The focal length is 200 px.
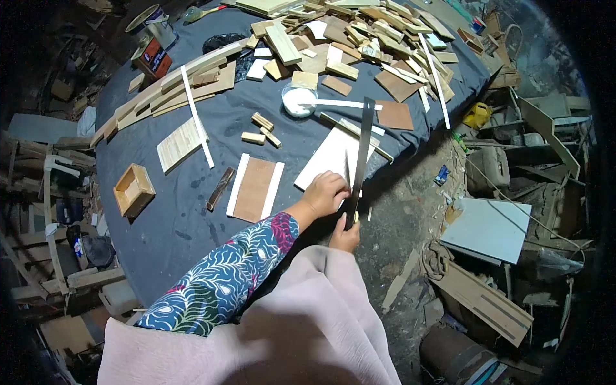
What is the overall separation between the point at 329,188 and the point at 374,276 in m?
1.034

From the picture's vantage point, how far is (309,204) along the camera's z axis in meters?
0.400

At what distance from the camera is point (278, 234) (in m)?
0.320

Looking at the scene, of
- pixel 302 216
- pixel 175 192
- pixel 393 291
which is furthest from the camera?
pixel 393 291

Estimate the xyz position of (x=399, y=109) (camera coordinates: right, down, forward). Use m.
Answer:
(0.260, -0.235, 0.484)

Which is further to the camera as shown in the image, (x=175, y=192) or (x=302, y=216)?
(x=175, y=192)

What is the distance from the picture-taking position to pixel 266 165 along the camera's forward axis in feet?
1.519

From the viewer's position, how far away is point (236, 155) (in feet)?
1.533

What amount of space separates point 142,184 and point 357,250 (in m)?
1.176

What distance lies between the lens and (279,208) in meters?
0.455

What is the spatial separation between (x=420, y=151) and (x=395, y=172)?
0.277 metres

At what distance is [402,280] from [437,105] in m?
1.131

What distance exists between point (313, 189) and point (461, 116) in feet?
5.759

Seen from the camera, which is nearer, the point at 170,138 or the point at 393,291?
the point at 170,138

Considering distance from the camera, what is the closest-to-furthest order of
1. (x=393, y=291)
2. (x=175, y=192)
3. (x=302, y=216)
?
(x=302, y=216) → (x=175, y=192) → (x=393, y=291)

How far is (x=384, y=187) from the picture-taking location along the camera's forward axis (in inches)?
49.02

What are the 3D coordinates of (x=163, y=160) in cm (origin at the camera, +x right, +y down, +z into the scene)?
(-41.6, -9.4, 45.5)

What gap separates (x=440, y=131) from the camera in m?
1.272

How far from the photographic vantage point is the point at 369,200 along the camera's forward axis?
1223 mm

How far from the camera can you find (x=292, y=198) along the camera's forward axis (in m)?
0.467

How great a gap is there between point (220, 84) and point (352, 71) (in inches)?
15.74

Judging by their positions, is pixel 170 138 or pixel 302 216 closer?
pixel 302 216

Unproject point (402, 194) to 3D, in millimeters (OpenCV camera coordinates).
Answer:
(647, 10, 1247)
